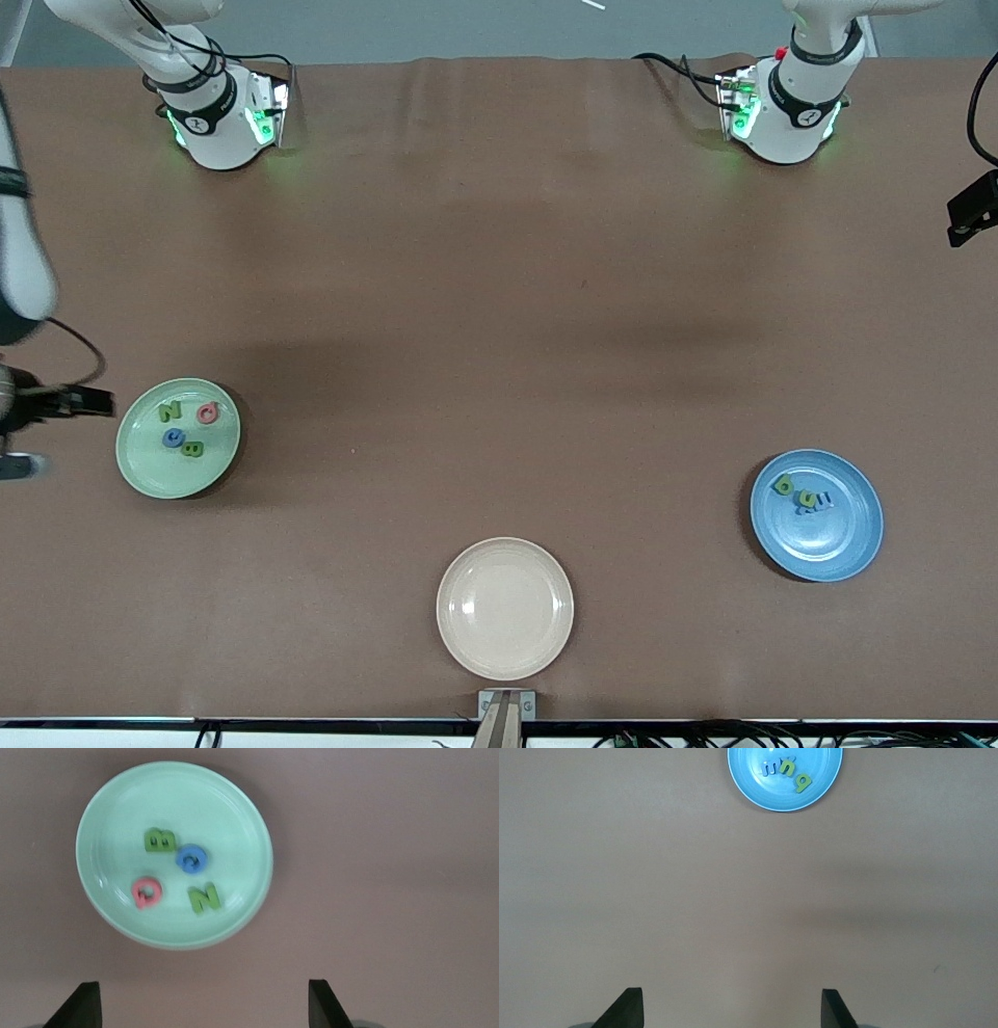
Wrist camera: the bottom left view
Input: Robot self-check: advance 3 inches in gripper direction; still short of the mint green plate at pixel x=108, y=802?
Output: Yes.
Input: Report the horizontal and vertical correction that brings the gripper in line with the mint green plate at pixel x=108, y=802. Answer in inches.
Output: Left 4.1 inches / up 3.7 inches.
